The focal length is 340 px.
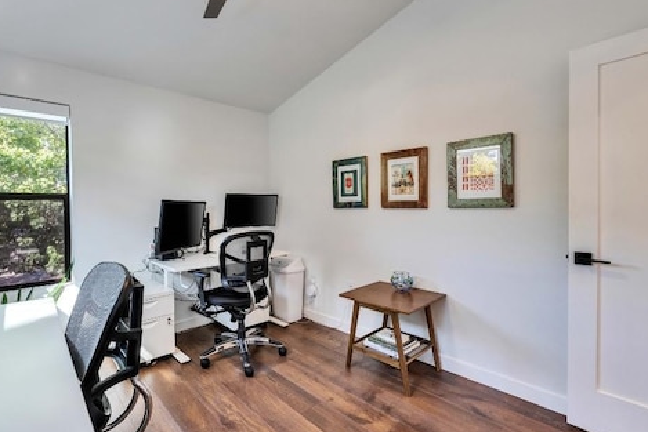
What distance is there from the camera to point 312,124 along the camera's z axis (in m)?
3.42

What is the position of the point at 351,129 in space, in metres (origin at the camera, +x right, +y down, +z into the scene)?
(0.22, -0.80, 3.09)

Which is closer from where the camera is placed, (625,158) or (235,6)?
(625,158)

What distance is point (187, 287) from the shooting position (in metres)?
3.10

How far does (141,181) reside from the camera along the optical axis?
9.29ft

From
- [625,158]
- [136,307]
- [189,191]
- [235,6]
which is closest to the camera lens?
[136,307]

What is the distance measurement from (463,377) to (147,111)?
332 cm

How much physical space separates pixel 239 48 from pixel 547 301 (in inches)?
112

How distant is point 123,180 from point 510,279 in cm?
303

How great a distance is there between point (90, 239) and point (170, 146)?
1.08 m

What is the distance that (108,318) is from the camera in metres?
0.91

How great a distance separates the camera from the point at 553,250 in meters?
2.15

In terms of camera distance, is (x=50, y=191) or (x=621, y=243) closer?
(x=621, y=243)

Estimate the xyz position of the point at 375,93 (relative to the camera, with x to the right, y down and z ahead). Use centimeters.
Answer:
(40, -105, 290)

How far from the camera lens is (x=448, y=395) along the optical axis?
226 cm

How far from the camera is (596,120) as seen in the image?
188 centimetres

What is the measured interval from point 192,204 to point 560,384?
114 inches

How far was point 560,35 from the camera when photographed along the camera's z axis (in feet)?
6.85

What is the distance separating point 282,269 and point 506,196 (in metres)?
2.05

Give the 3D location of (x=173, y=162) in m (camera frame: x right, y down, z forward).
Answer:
(-1.46, -0.52, 3.05)

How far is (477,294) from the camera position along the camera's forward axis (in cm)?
243

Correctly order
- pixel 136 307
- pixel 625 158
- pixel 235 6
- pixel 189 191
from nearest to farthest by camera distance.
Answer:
pixel 136 307, pixel 625 158, pixel 235 6, pixel 189 191

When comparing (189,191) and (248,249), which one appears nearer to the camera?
(248,249)
